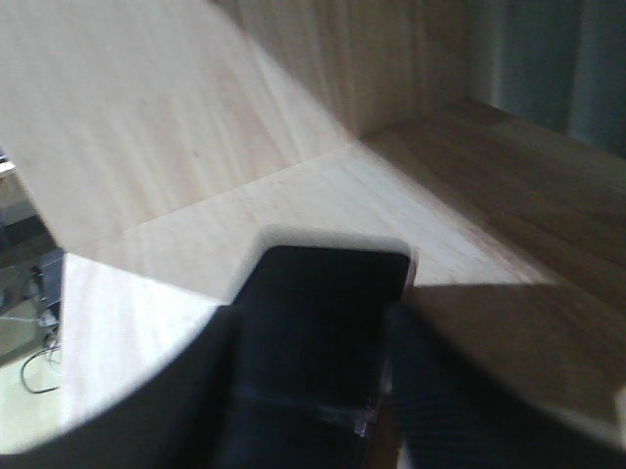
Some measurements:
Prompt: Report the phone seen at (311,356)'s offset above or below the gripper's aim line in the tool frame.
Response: 0.057 metres down

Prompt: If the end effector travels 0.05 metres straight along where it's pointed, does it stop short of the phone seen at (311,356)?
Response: yes

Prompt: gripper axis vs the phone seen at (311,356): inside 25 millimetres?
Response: no

